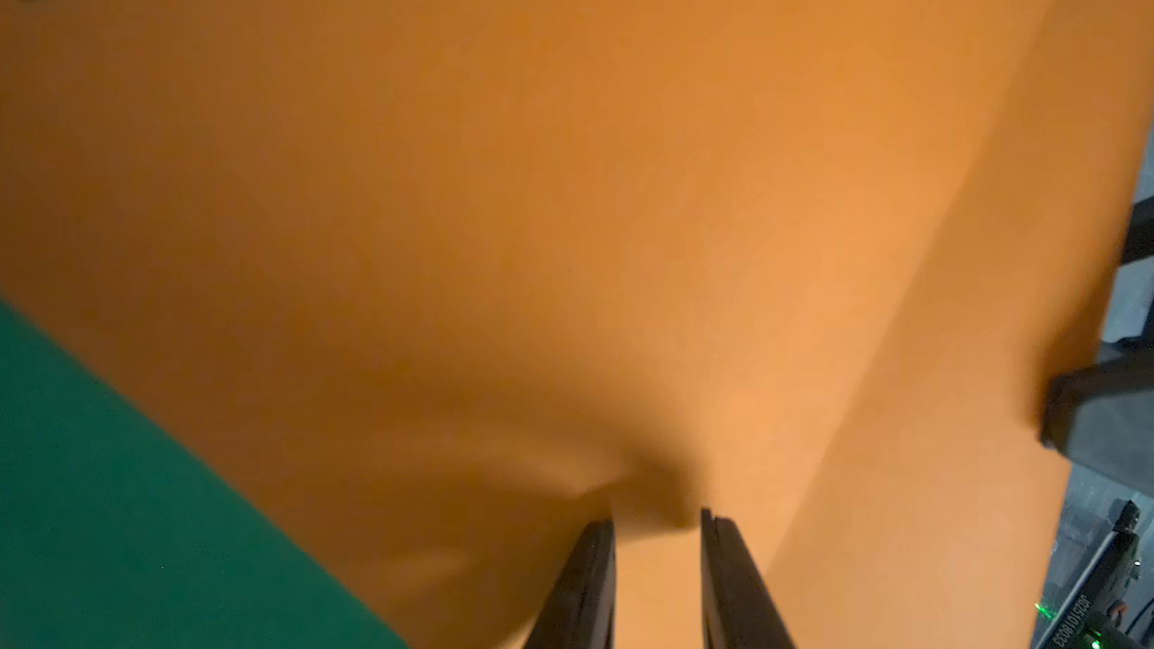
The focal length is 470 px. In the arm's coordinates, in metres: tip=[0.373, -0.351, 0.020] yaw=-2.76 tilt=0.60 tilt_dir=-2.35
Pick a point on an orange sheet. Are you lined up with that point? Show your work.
Orange sheet: pixel (531, 204)
Where the gripper would land if lowered straight down: (641, 543)
Error right in the picture ≈ -0.018 m
Error up in the picture ≈ 0.067 m
Picture right, in the arm's axes = (cos(yaw), sin(yaw)) = (cos(-2.76), sin(-2.76)) = (-0.928, -0.372)
Picture up, in the arm's axes = (-sin(yaw), cos(yaw)) = (0.372, -0.928)
Move = error right × picture right + error up × picture up = -0.018 × (-0.928, -0.372) + 0.067 × (0.372, -0.928) = (0.042, -0.055) m
New position = tip + move = (0.373, -0.351) + (0.042, -0.055) = (0.415, -0.406) m
Distance to move = √(0.042² + (-0.055)²) = 0.069 m
Lined up (within 0.02 m)? 0.069 ≥ 0.02, so no
